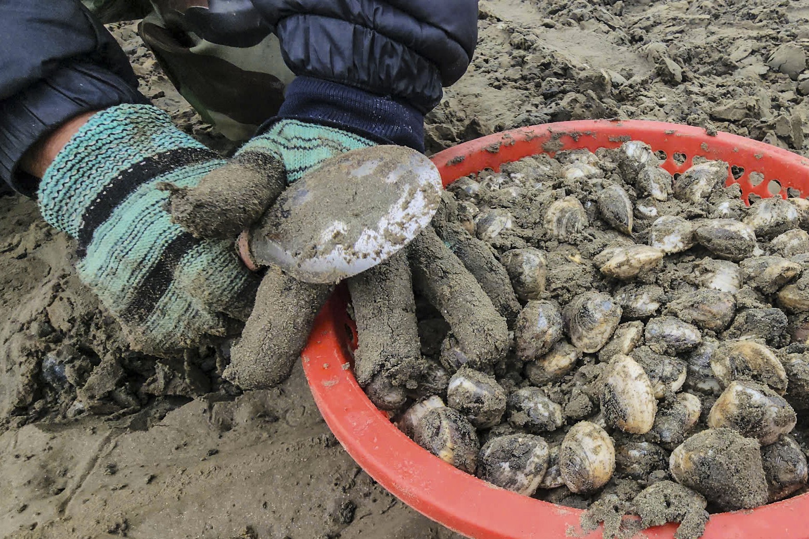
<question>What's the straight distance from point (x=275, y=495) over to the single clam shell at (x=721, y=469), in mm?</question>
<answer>270 millimetres</answer>
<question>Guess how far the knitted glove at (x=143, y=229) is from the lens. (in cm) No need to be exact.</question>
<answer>39 centimetres</answer>
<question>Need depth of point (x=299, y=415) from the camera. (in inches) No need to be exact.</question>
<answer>18 inches</answer>
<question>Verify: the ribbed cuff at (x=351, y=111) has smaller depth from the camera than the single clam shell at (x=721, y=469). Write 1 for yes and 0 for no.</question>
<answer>0</answer>
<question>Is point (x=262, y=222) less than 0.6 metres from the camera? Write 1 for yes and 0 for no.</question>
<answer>1</answer>
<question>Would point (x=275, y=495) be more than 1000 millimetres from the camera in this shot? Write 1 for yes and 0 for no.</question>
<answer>0</answer>
